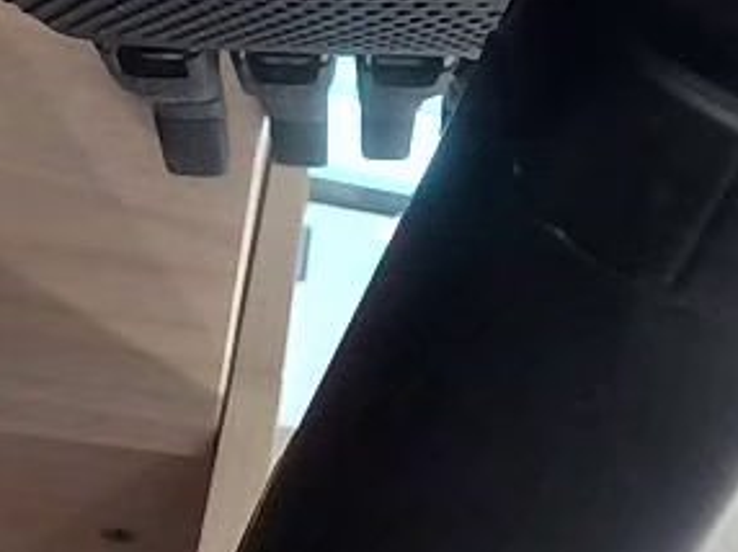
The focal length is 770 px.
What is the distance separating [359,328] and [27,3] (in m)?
0.044

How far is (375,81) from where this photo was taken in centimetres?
12.7

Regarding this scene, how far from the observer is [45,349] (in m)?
0.225

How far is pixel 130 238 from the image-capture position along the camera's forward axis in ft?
0.681

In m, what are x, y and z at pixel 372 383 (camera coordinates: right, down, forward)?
(0.000, 0.009, 0.063)

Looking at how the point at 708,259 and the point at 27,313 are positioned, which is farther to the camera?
the point at 27,313

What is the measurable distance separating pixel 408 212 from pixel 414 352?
12mm

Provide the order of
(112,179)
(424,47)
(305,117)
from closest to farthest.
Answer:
(424,47)
(305,117)
(112,179)

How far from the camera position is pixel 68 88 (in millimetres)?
190

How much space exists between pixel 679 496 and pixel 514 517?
1.3 cm

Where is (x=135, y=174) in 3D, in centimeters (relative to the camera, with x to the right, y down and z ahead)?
(-6.0, -2.6, 20.1)

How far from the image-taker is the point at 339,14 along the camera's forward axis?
84 mm

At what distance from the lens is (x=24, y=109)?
19.2 centimetres

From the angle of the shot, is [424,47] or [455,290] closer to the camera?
[455,290]

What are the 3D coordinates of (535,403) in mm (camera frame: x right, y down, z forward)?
(13, 10, 58)

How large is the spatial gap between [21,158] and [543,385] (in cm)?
17.5

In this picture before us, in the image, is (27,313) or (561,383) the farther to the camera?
(27,313)

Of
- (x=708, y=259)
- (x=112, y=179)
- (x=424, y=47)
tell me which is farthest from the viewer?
(x=112, y=179)

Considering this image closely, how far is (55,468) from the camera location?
0.824 ft

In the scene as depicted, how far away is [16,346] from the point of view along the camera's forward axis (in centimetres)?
22.5

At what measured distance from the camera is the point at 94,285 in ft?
0.702

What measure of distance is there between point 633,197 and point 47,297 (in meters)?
0.196

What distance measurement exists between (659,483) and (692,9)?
0.035m
